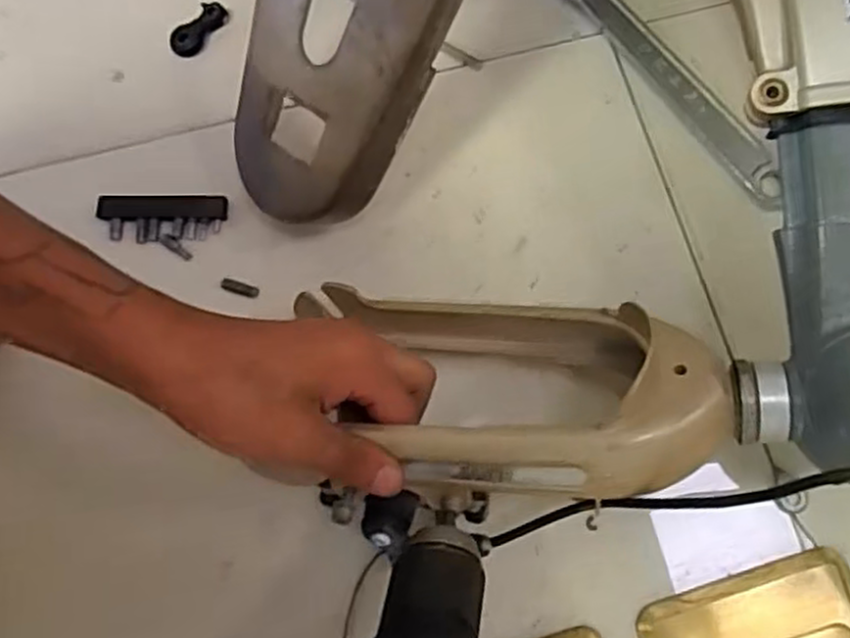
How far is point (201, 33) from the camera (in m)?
0.504
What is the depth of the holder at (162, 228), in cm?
46.0
